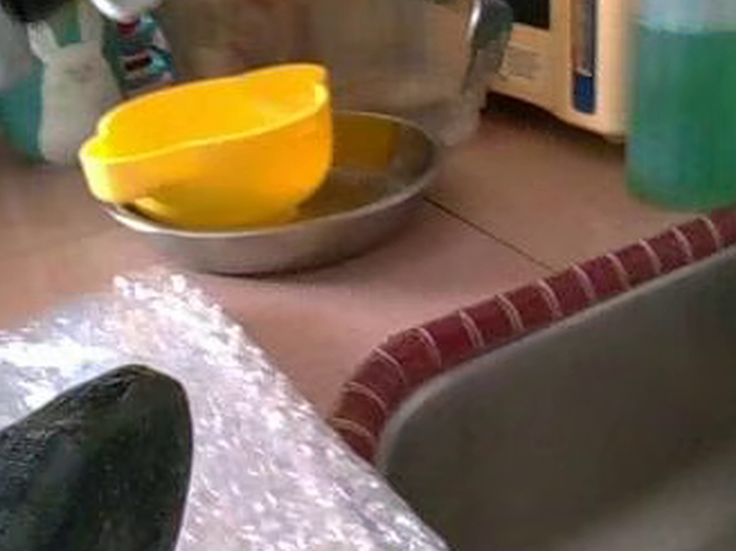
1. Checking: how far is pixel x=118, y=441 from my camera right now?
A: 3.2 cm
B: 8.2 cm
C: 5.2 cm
B
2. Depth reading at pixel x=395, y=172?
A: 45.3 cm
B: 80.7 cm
A
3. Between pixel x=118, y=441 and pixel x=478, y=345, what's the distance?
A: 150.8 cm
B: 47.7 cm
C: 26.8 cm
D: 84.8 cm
C
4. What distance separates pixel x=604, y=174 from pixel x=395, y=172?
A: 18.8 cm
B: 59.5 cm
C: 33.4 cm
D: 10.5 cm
D
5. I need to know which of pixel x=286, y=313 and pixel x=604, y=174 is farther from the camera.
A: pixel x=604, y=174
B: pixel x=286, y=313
A
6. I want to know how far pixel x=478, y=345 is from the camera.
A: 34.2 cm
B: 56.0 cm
A
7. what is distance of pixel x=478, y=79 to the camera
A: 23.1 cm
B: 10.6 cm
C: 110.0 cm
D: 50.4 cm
D
